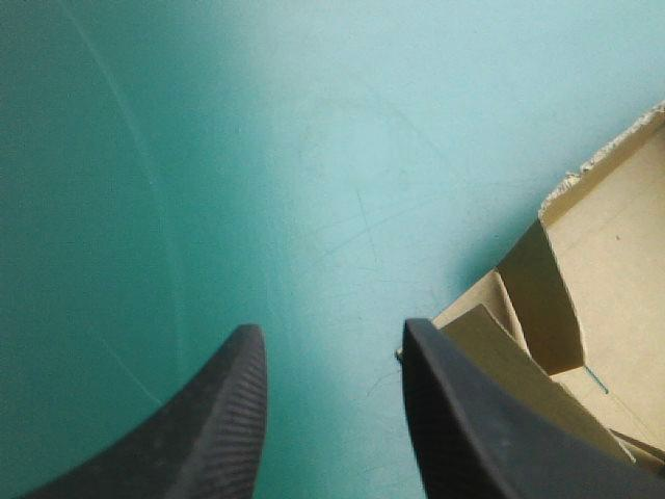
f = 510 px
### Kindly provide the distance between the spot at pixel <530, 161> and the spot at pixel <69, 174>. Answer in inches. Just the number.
14.7

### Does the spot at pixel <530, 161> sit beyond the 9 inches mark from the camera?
yep

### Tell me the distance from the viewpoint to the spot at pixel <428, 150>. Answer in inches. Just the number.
16.8

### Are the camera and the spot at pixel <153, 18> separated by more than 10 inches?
yep

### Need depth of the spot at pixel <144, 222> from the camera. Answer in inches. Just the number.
15.9

